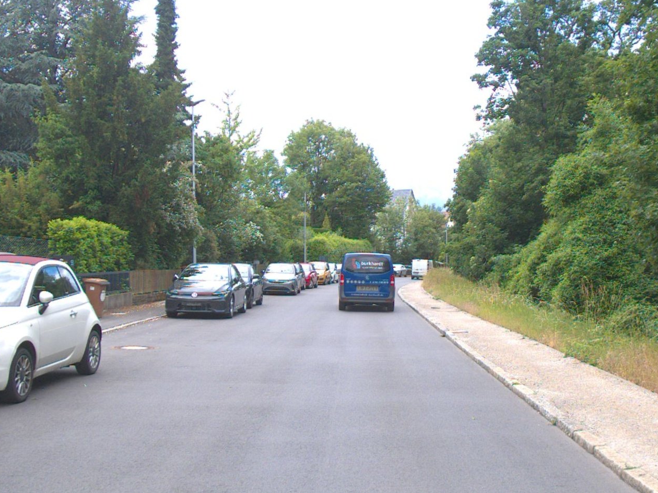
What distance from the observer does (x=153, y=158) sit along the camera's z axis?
2662cm

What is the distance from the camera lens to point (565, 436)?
759 centimetres

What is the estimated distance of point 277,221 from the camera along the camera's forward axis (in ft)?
199

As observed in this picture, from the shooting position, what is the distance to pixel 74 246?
21400mm

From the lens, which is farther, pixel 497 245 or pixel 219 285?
pixel 497 245

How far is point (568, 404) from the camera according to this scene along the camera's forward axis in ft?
29.7

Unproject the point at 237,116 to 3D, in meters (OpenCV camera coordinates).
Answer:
(-7.30, -9.88, 67.92)

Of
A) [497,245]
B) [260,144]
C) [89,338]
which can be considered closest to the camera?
[89,338]

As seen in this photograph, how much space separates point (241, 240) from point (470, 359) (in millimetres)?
33806

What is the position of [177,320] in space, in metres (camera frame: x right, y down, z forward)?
(-4.07, 1.90, 22.95)

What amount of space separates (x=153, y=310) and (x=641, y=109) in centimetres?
1544

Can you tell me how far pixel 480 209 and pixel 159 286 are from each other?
726 inches

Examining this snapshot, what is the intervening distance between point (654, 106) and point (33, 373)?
11.9m

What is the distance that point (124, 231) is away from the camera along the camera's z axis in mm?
25772

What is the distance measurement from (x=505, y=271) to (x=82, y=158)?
1731 centimetres

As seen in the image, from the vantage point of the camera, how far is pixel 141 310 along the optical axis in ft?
82.2

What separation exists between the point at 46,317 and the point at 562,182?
19943 mm

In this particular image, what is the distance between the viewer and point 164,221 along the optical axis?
29.9 m

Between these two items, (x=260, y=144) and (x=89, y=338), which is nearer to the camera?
(x=89, y=338)

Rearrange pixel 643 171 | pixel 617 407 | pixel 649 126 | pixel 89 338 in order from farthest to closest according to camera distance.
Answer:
pixel 649 126 → pixel 643 171 → pixel 89 338 → pixel 617 407

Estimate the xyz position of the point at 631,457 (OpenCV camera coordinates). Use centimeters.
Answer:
(235, 157, 640)

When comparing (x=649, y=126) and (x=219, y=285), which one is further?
(x=219, y=285)

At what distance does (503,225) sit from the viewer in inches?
1528
